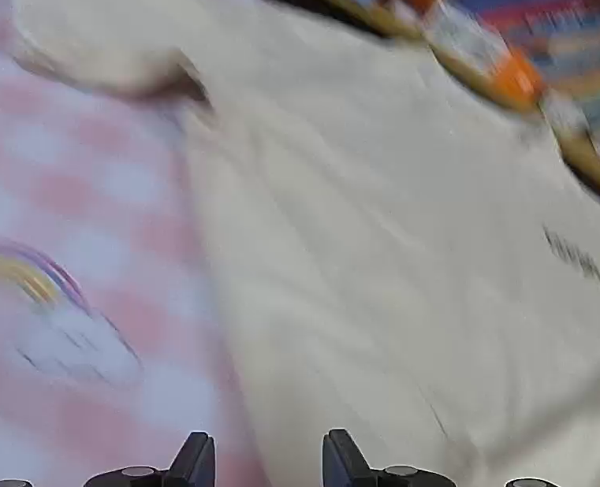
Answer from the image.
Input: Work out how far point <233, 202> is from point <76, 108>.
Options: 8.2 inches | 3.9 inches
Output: 3.9 inches
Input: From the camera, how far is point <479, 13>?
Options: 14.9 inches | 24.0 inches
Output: 24.0 inches
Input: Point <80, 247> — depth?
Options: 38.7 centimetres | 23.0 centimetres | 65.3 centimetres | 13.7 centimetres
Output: 23.0 centimetres
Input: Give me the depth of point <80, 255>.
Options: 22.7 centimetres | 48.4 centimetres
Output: 22.7 centimetres
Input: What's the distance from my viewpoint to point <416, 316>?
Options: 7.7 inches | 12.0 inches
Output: 12.0 inches
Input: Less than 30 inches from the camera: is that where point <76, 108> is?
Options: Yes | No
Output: Yes
